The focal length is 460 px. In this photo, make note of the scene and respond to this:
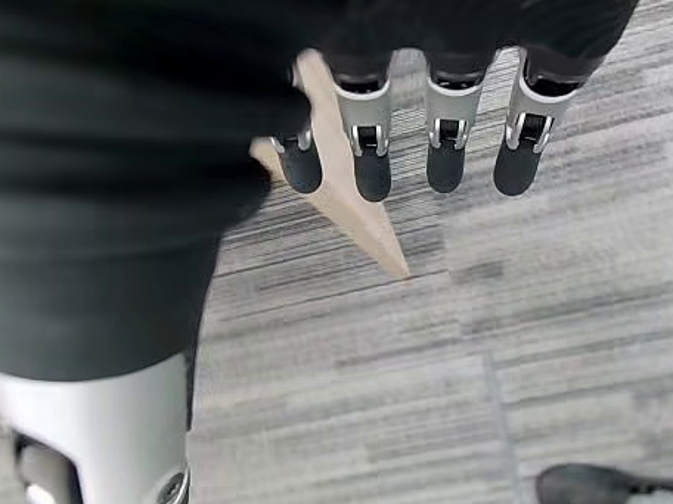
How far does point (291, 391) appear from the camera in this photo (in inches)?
24.72

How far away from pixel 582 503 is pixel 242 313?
0.498m

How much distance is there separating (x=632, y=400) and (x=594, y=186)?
268 millimetres

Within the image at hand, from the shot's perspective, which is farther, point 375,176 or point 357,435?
point 357,435

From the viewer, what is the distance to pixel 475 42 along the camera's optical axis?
0.252 ft

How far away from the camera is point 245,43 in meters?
0.058

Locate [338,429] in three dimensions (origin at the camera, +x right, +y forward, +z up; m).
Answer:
(0.003, 0.604, -0.237)

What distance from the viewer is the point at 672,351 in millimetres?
533

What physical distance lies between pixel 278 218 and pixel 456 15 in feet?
2.023

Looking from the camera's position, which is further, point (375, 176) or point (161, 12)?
point (375, 176)

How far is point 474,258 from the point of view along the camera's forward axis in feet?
1.980

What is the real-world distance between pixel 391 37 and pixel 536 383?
57.8cm

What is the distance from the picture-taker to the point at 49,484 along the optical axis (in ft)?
0.250

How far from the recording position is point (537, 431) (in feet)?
1.803

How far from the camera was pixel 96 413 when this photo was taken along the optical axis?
69 mm

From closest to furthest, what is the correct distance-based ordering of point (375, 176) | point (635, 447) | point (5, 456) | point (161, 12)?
point (161, 12)
point (375, 176)
point (635, 447)
point (5, 456)

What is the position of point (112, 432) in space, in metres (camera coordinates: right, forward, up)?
(-0.034, 0.072, -0.028)

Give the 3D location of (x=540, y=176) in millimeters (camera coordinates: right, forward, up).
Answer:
(264, 603, 98)

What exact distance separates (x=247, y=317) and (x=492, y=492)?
1.304 feet

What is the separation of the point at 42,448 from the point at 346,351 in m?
0.560

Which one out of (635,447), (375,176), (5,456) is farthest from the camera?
(5,456)

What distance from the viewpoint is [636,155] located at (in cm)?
57.3
